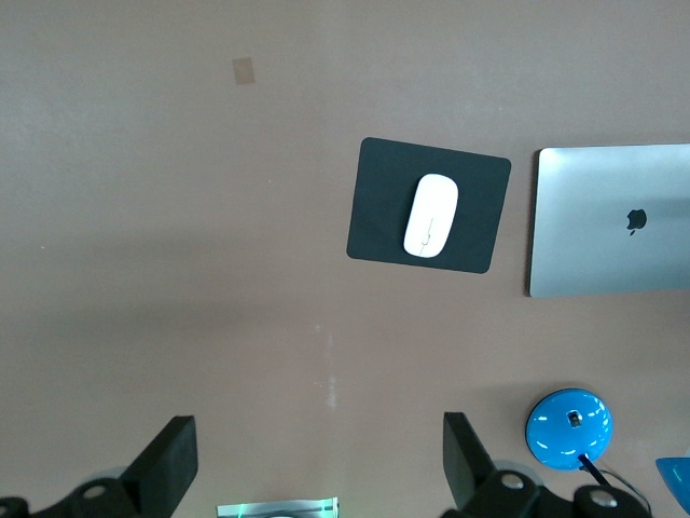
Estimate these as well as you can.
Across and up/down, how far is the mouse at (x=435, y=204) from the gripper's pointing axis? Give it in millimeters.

right 124 / up 106

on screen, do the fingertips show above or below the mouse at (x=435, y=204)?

below

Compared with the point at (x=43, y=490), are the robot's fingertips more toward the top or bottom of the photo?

top

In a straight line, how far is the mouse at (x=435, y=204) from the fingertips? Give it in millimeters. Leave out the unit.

432

